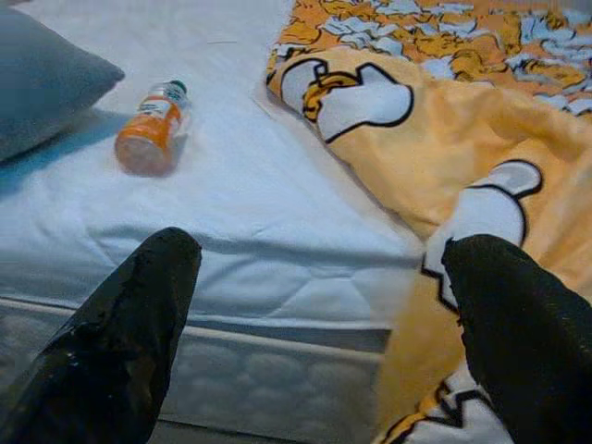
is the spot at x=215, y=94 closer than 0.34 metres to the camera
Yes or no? No.
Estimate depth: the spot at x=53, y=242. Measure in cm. 37.0 centimetres.
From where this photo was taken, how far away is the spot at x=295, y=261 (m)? 0.354 metres.
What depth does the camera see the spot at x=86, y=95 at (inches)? 17.2 inches.
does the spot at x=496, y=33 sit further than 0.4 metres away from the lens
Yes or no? Yes.
